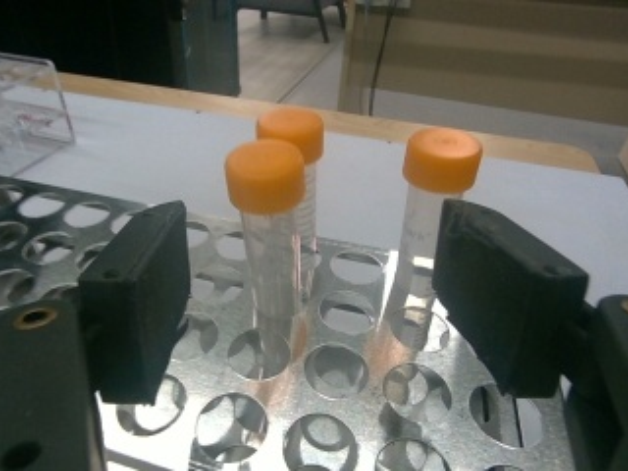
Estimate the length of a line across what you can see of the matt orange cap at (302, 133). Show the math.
Real size ~ 2.1 cm
Edges: (265, 114), (323, 144)
Apparent size = sqrt((323 - 265)**2 + (144 - 114)**2) = 65 px
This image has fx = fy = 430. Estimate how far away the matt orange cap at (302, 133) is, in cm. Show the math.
Distance = focal length * real size / apparent size = 430 * 2.1 / 65 = 13.9 cm
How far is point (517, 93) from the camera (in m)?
1.357
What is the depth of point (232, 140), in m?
0.404
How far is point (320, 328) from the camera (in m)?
0.137
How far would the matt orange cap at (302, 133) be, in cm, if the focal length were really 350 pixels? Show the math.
Distance = focal length * real size / apparent size = 350 * 2.1 / 65 = 11.3 cm
